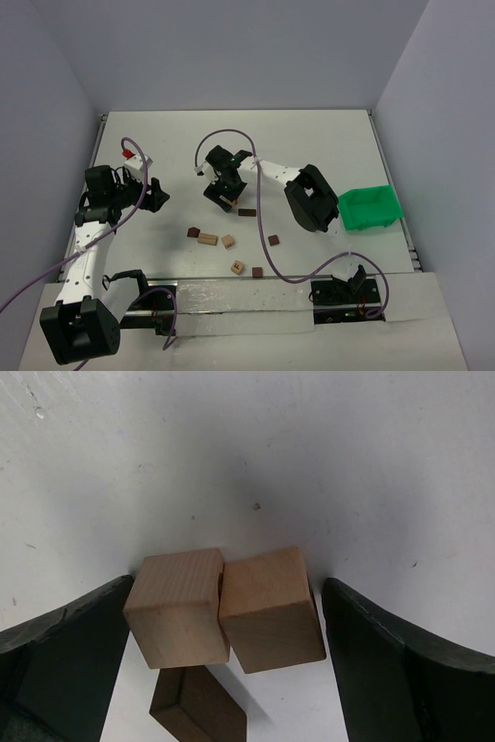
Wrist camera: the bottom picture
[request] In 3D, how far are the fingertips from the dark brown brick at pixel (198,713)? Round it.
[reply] The gap is 2in.
